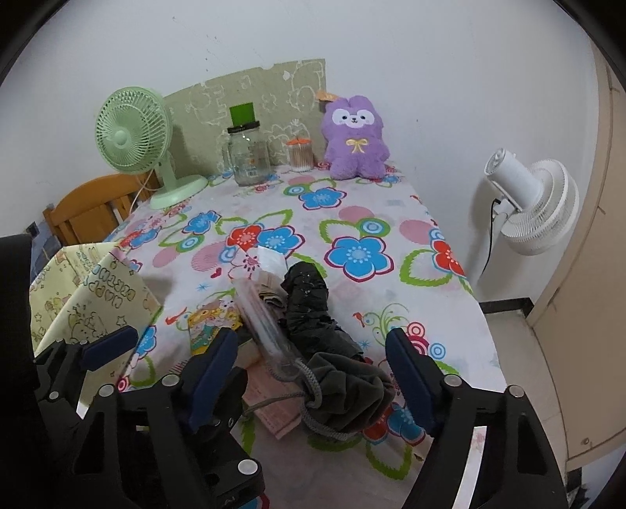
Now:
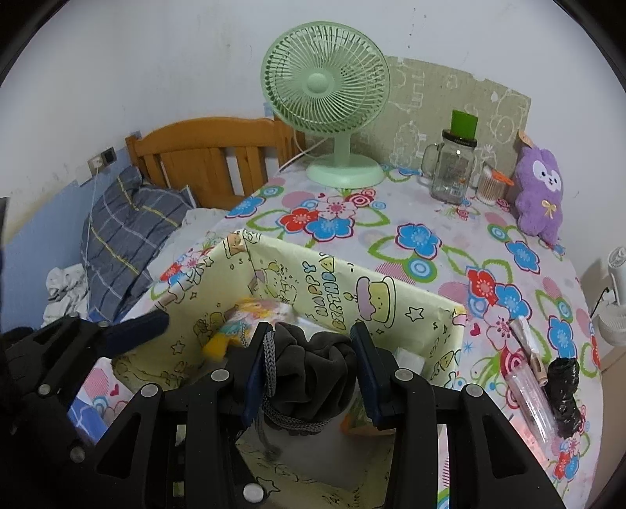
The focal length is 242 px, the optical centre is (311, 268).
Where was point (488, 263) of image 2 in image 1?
[263, 217]
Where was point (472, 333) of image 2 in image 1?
[212, 276]
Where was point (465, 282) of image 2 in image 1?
[224, 239]
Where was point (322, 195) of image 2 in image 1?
[151, 217]
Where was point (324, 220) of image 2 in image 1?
[143, 234]
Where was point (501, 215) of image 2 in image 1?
[313, 175]
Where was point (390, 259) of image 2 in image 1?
[170, 244]
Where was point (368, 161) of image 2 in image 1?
[194, 178]
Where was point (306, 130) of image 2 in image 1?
[130, 173]
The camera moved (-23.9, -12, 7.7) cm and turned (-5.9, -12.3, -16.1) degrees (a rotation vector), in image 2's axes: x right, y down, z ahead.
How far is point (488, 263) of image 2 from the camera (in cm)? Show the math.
Same point in image 1: (263, 217)
Lens distortion: too large to triangulate
Estimated depth ≈ 29.9 cm
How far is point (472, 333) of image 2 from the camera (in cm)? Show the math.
Same point in image 1: (212, 276)
Lens distortion: too large to triangulate
Estimated depth ≈ 22.3 cm
